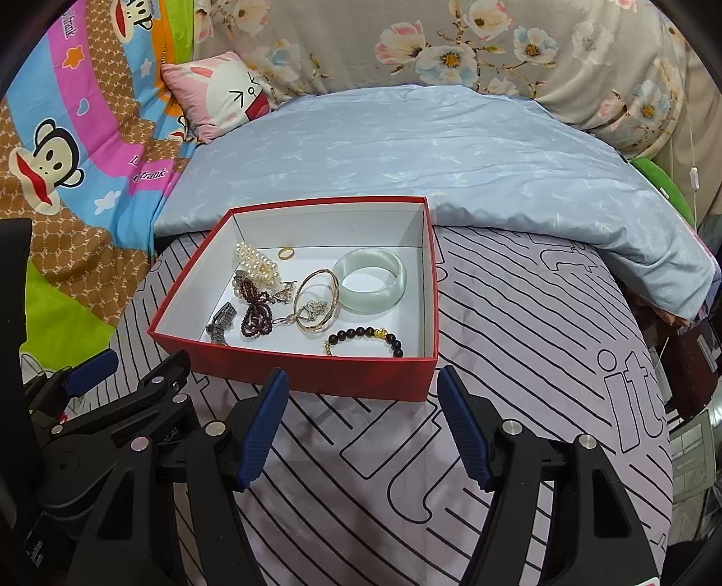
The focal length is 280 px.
<question>how far is the point at (327, 79) from the point at (248, 524) in real life</question>
<answer>46.5 inches</answer>
<question>Camera-to-point at (350, 263) range?</question>
<answer>11.2 inches</answer>
<question>Can you tell me which is farther away, the point at (424, 334) or the point at (327, 79)?</question>
<answer>The point at (327, 79)</answer>
<question>From where the camera stands, is the point at (303, 181) or the point at (248, 524) closer?</question>
<answer>The point at (248, 524)</answer>
<question>please estimate depth for the point at (476, 378)</question>
<answer>8.1 inches</answer>
<question>What is the true 3D distance from the point at (287, 336) to the point at (476, 378)?</question>
<answer>6.6 inches</answer>
<question>What is the depth value of the point at (287, 336)?</question>
<answer>9.9 inches</answer>
<question>From the point at (350, 263), how far is the point at (424, 334)?</question>
<answer>4.2 inches</answer>
